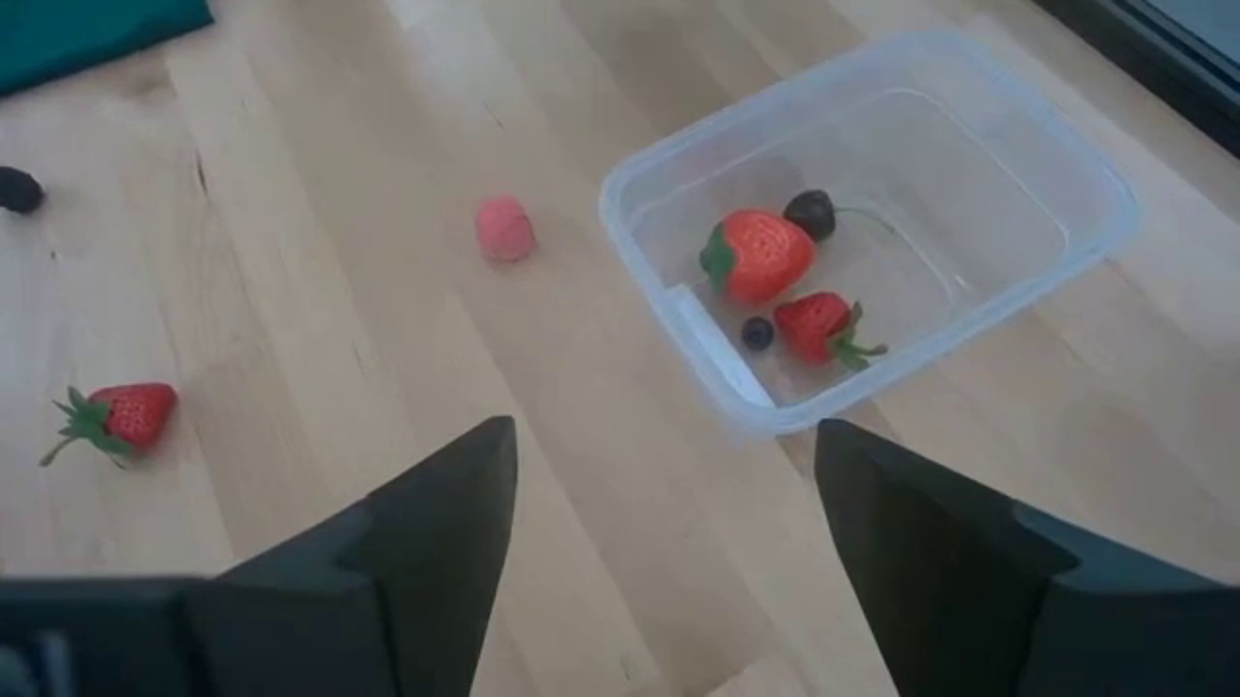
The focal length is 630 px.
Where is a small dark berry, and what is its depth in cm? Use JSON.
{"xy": [20, 186], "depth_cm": 35.5}
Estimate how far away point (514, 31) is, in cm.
39.8
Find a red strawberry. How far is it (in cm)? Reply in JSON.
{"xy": [756, 258], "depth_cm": 28.2}
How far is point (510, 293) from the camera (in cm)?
32.4
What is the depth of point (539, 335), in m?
0.314
